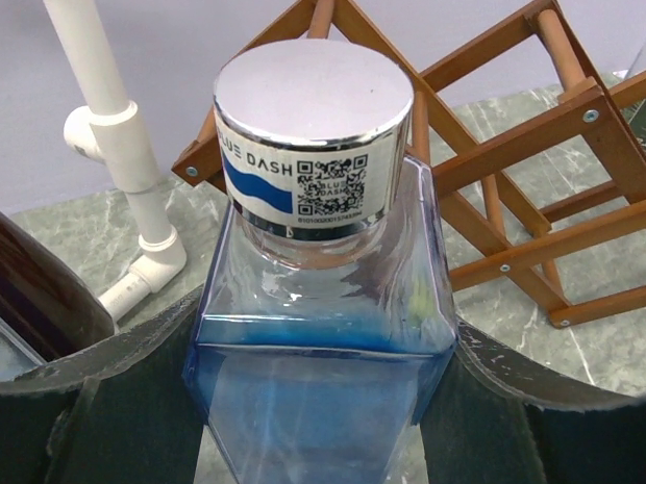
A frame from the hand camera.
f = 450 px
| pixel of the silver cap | x=313, y=94 |
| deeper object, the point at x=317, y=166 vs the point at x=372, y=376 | The point at x=372, y=376. |
